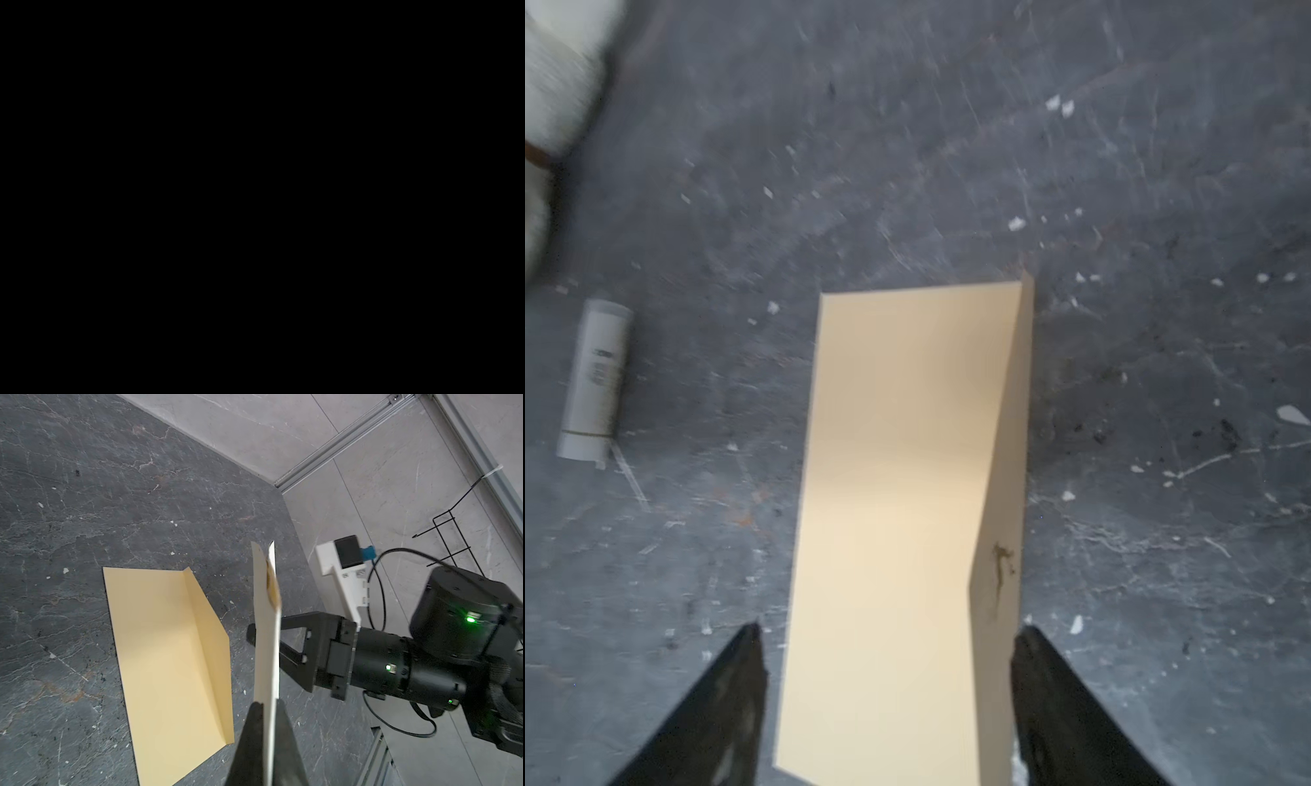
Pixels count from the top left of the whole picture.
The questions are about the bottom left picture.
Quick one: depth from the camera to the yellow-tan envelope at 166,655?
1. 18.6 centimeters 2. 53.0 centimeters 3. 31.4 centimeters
3.
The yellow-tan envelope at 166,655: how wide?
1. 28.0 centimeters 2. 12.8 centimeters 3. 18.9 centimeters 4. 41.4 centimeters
2.
